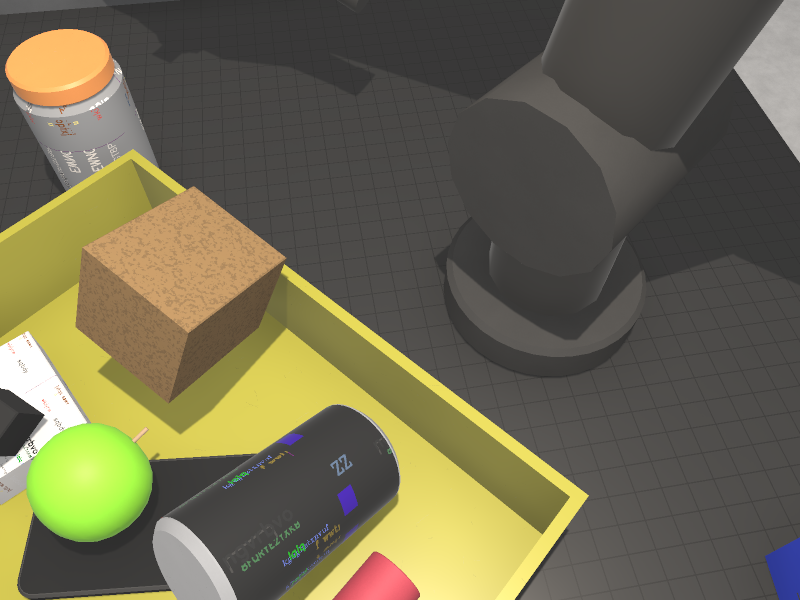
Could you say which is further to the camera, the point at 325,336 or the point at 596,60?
the point at 325,336

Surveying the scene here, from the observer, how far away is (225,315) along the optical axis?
0.371m

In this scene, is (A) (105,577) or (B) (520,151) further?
(A) (105,577)

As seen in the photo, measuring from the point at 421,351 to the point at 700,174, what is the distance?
0.989 feet

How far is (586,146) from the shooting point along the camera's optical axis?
0.310 meters

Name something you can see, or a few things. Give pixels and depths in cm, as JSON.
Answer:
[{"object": "jar", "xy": [76, 103], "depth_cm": 45.2}, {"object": "can", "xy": [279, 510], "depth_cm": 32.7}]

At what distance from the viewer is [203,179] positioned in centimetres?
57.1

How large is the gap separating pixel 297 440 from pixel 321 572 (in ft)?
0.291

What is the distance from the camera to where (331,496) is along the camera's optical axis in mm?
345

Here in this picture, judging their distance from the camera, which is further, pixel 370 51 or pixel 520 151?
pixel 370 51

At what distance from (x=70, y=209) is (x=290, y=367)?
0.184 m

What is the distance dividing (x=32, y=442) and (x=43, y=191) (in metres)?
0.244

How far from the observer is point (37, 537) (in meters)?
0.394

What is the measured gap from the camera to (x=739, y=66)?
1.841m

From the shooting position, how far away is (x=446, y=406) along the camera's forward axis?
1.251 feet

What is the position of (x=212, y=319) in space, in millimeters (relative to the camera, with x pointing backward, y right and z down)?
(-357, -99, 10)

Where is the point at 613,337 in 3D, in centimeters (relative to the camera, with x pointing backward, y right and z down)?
(-45.1, 14.2, 2.5)

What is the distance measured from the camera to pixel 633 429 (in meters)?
0.450
